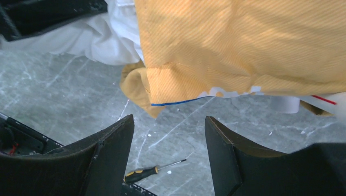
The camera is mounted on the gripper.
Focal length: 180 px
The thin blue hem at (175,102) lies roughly 3.2 centimetres from the fingertips.
